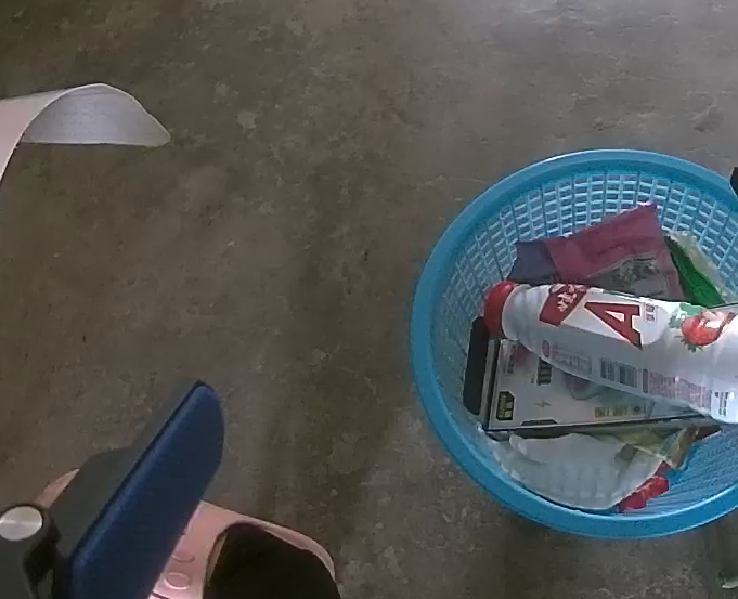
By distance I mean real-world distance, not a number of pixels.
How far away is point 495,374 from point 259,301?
1.014 ft

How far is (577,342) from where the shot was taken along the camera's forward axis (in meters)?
0.399

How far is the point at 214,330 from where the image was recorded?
696 millimetres

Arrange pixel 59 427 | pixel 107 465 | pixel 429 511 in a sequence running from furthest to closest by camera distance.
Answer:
pixel 59 427
pixel 429 511
pixel 107 465

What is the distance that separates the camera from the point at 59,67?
99.3 centimetres

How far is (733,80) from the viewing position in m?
0.677

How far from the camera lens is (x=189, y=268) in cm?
74.1

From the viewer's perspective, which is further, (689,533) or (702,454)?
(689,533)

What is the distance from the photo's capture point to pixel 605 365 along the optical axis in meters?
0.388

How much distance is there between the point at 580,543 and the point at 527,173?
31.2 centimetres

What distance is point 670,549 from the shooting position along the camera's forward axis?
19.39 inches

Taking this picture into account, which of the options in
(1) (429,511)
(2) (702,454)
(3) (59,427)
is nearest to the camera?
(2) (702,454)

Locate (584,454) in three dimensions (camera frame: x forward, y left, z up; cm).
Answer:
(42.5, -14.1, -10.7)

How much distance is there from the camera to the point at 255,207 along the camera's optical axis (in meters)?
0.757

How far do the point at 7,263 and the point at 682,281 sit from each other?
815 mm

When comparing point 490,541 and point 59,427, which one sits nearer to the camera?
point 490,541

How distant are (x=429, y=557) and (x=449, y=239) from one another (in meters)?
0.290

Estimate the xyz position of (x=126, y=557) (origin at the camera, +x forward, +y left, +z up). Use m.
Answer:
(0.088, 0.036, -0.038)

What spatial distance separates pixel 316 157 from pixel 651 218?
43.7 centimetres

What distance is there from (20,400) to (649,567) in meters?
0.689

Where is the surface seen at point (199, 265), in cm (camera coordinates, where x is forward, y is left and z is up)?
(73.9, 19.2, 3.4)

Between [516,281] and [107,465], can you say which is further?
[516,281]

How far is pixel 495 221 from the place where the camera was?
0.443 m
